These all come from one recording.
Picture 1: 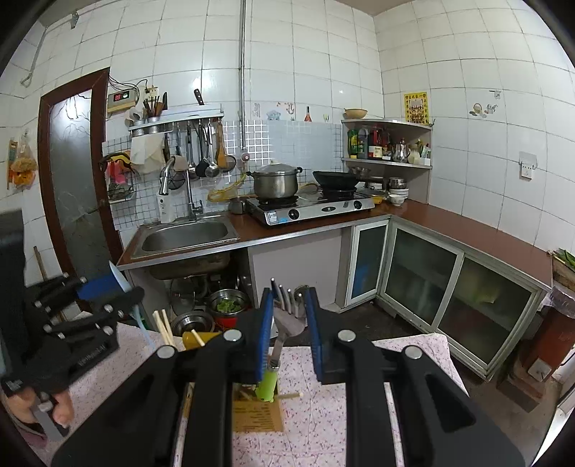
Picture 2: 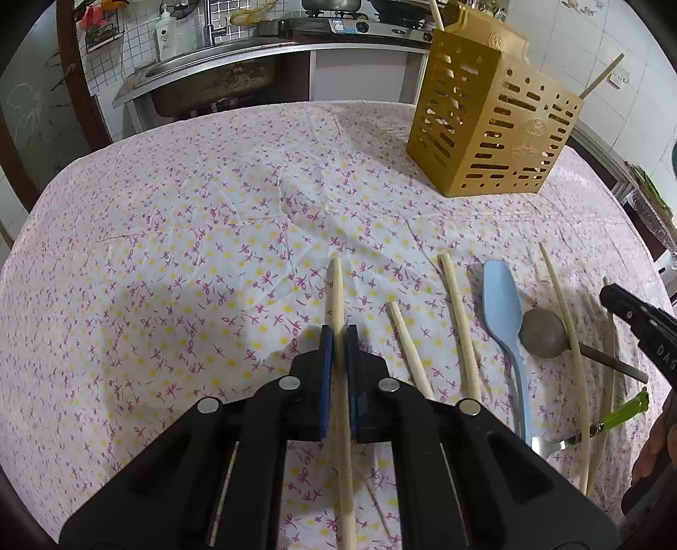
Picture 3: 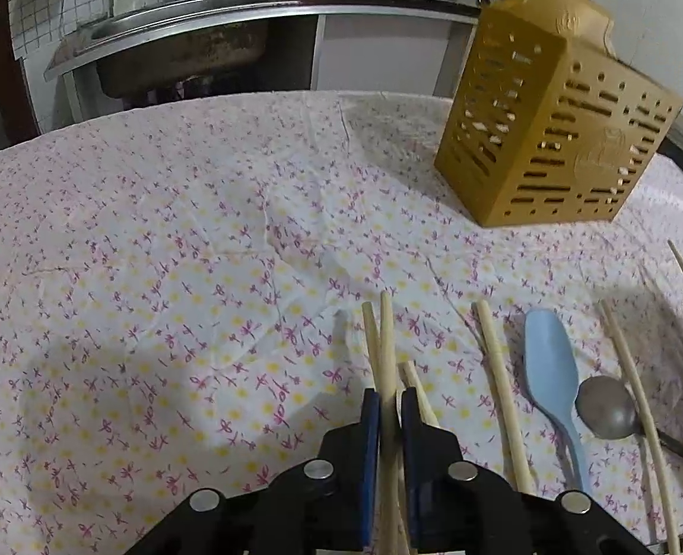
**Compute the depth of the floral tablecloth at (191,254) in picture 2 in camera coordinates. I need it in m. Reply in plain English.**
0.15 m.

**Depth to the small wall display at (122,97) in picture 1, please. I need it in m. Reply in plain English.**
The small wall display at (122,97) in picture 1 sits about 0.87 m away.

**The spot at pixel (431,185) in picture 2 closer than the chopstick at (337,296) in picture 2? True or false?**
False

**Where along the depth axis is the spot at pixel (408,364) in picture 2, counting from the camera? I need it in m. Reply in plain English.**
Close to 0.12 m.

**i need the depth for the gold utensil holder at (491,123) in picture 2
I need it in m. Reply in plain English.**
0.14 m, roughly.

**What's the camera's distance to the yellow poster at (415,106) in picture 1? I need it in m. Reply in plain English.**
Around 1.41 m.

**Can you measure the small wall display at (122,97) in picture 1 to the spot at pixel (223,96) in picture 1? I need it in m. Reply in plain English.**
They're about 0.68 m apart.

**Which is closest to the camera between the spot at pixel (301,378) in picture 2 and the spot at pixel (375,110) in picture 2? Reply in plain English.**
That's the spot at pixel (301,378) in picture 2.

